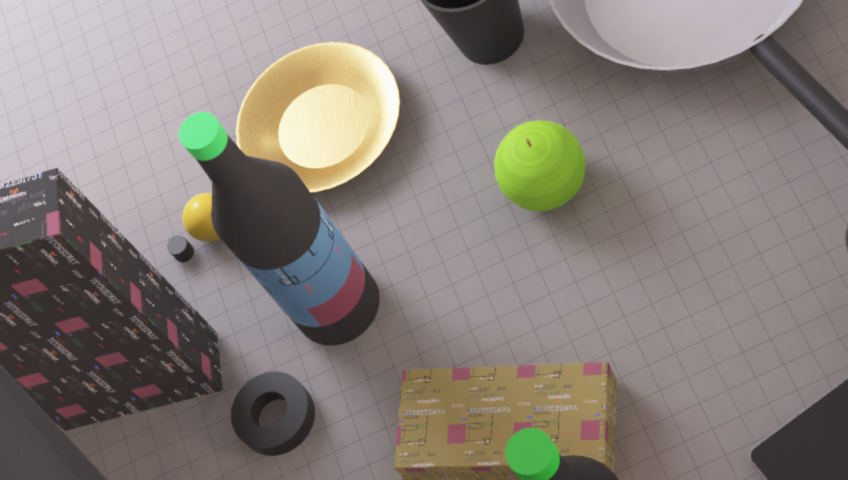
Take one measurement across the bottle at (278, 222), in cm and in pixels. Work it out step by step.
Physical size ~ 7.4 cm
Edge pixels: (238, 257), (311, 194)
Apparent size = sqrt((311 - 238)**2 + (257 - 194)**2) = 96 px
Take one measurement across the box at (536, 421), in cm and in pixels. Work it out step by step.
Physical size ~ 17.0 cm
Edge pixels: (398, 427), (615, 418)
Apparent size = sqrt((615 - 398)**2 + (427 - 418)**2) = 217 px
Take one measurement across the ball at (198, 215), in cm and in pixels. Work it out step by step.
Physical size ~ 4.0 cm
Edge pixels: (195, 196), (203, 241)
Apparent size = sqrt((203 - 195)**2 + (241 - 196)**2) = 46 px
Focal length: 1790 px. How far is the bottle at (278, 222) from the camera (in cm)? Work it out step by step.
Depth = focal length * physical size / apparent size = 1790 * 7.4 / 96 = 138.0 cm
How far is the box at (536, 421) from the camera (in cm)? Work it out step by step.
Depth = focal length * physical size / apparent size = 1790 * 17.0 / 217 = 140.2 cm
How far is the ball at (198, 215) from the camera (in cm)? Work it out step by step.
Depth = focal length * physical size / apparent size = 1790 * 4.0 / 46 = 155.7 cm
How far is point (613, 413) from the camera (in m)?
1.393
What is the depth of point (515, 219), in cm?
150.7
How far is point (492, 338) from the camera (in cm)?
146.4
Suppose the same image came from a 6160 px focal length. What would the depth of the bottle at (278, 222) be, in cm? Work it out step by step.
Depth = focal length * physical size / apparent size = 6160 * 7.4 / 96 = 474.8 cm
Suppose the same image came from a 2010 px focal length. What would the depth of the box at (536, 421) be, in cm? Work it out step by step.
Depth = focal length * physical size / apparent size = 2010 * 17.0 / 217 = 157.5 cm
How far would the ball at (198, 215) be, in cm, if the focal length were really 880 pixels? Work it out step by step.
Depth = focal length * physical size / apparent size = 880 * 4.0 / 46 = 76.5 cm
